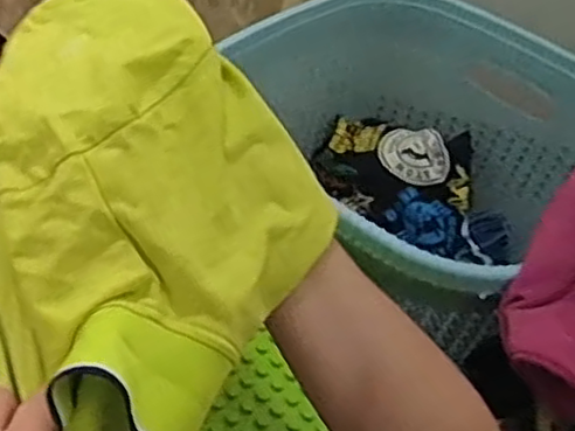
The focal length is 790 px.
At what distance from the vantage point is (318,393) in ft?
1.45

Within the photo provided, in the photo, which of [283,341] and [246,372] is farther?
[246,372]

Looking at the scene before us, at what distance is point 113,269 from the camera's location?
366 millimetres

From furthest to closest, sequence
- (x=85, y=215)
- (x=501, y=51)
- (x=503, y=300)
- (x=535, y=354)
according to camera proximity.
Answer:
(x=501, y=51)
(x=503, y=300)
(x=535, y=354)
(x=85, y=215)

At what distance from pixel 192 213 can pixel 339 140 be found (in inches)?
26.57

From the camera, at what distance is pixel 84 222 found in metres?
0.36

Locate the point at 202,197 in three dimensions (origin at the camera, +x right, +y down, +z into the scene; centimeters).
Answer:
(-4.3, -0.9, 39.6)

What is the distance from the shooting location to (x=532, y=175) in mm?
1034

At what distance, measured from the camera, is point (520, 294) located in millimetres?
657

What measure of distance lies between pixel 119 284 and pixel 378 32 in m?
0.74

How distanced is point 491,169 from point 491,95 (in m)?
0.10

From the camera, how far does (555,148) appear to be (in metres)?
0.99

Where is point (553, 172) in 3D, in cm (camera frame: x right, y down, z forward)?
(31.3, -5.0, 101.4)

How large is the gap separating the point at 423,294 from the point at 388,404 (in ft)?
0.93

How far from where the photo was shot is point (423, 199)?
1.00 meters

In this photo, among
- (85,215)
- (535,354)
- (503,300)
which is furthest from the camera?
(503,300)

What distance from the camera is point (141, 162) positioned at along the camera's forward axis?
1.235 ft

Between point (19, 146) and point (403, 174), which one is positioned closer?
point (19, 146)

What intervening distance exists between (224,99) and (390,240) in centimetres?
27.7

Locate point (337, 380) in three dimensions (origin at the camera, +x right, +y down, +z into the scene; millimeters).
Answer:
(26, 90, 434)

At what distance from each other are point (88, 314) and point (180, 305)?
0.05m

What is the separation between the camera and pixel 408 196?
100.5 cm

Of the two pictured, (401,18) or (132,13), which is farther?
(401,18)
